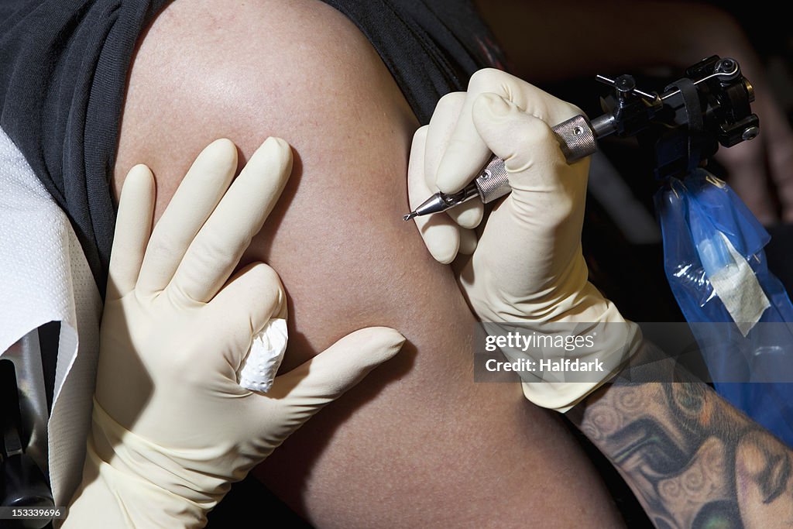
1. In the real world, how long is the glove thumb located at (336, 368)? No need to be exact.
6 cm
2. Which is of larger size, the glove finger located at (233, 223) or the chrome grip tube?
the glove finger
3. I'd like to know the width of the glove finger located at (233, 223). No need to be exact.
2 cm
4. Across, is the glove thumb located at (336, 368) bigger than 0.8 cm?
yep
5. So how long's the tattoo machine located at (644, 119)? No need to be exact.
16 cm
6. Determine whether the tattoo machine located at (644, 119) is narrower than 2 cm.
nope
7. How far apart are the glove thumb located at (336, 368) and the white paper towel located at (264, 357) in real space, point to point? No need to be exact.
3 cm
